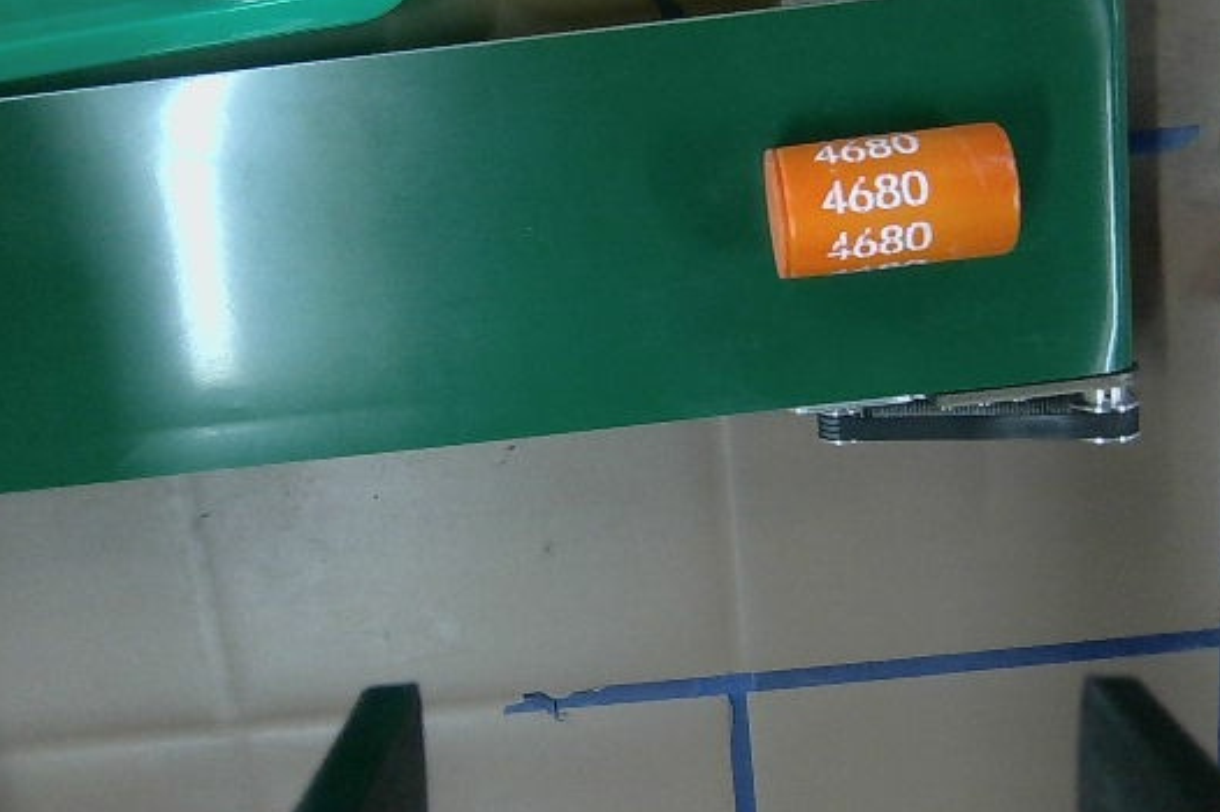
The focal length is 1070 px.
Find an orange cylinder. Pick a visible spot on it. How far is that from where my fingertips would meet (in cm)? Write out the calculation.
Where the fingertips would meet: pixel (747, 711), depth ≈ 16.0 cm
Orange cylinder: pixel (910, 198), depth ≈ 36.8 cm
Ahead = object depth − fingertip depth = 36.8 − 16.0 = 20.8 cm
Right of the fingertips ≈ 7.0 cm
Down from the fingertips ≈ -9.8 cm
Distance = √(ahead² + right² + down²) = √(20.8² + 7.0² + (-9.8)²) = 24.0 cm
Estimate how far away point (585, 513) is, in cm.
49.8
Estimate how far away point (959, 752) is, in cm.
52.7
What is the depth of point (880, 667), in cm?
51.7
